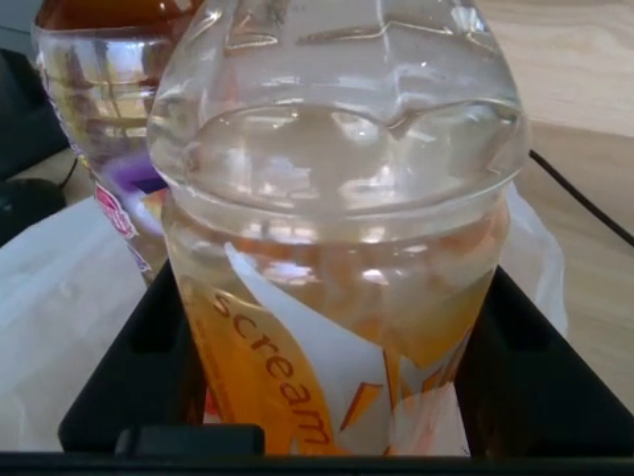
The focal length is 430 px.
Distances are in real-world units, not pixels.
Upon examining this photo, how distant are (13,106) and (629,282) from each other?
0.557 meters

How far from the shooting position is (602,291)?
9.74 inches

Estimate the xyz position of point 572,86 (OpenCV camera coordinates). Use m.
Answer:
(0.206, -0.122, 0.360)

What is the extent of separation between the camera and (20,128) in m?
0.411

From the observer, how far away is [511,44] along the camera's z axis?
0.361 metres

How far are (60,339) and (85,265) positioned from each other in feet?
0.105

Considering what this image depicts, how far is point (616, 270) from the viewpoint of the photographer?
0.258 metres

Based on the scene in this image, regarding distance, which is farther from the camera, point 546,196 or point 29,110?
point 29,110

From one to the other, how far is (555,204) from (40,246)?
30.7 centimetres

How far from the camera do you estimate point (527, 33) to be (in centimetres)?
35.1

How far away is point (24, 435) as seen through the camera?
16.9 centimetres

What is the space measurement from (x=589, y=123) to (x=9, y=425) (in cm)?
43.6

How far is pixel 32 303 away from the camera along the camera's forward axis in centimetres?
15.7

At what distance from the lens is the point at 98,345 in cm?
18.7

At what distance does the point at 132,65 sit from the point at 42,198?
27.6 cm

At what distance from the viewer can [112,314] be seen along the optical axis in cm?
18.8

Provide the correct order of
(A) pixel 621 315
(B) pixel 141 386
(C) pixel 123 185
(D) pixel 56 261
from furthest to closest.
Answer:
1. (A) pixel 621 315
2. (D) pixel 56 261
3. (C) pixel 123 185
4. (B) pixel 141 386

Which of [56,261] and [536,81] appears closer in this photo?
[56,261]

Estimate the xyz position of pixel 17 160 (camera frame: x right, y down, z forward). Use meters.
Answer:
(-0.268, -0.069, 0.373)

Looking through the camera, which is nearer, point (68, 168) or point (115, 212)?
point (115, 212)

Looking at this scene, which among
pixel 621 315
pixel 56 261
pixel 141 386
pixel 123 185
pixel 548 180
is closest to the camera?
pixel 141 386

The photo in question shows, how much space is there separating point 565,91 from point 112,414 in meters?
0.409

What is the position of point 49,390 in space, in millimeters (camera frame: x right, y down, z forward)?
(-111, 63, 172)
